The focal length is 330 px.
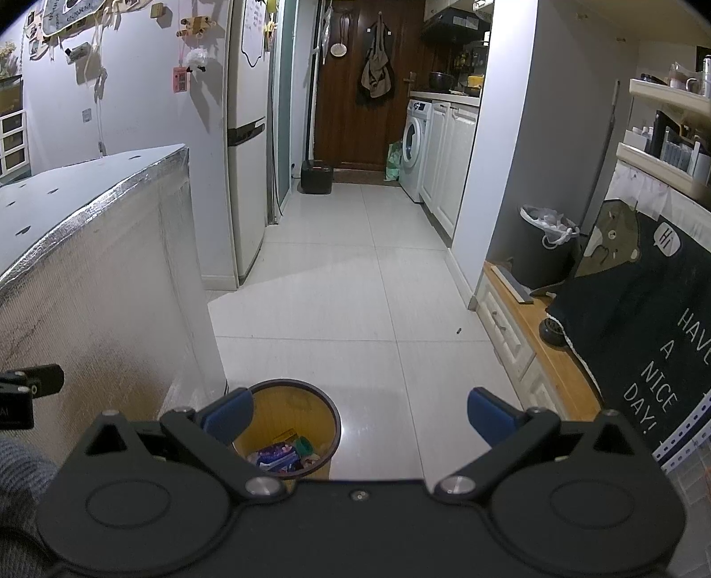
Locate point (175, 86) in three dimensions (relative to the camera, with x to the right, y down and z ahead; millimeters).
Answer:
(-646, -738, 901)

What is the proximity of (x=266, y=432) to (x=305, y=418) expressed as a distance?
11.0 cm

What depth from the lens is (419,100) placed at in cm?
241.7

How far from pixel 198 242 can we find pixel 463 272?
4.049ft

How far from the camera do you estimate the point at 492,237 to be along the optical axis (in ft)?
4.160

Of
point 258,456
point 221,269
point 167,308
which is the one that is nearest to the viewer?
point 167,308

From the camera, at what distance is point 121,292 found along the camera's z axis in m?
0.400

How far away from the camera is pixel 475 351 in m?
1.231

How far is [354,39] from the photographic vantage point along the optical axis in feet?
8.052

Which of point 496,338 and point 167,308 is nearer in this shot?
point 167,308

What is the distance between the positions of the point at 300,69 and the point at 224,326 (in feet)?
7.556

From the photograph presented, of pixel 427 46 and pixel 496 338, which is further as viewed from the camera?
pixel 427 46

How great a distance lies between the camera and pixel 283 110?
1842mm

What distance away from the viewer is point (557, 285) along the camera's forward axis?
1117mm

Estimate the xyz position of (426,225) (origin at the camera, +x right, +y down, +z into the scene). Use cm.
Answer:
(49.0, -44.2, 224.1)

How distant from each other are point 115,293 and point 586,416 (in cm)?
106.0

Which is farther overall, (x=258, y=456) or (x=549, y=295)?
(x=549, y=295)

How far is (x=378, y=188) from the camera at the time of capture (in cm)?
285.9

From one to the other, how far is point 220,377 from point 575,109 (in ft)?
5.047

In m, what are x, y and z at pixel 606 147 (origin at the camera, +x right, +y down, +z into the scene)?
(0.947, -0.560, 0.913)

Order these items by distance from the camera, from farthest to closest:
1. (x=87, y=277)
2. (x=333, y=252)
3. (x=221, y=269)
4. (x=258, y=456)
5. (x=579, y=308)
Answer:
(x=333, y=252) > (x=221, y=269) > (x=579, y=308) > (x=258, y=456) > (x=87, y=277)

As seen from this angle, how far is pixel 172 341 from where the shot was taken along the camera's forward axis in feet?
1.907

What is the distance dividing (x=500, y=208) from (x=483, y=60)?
5.746ft
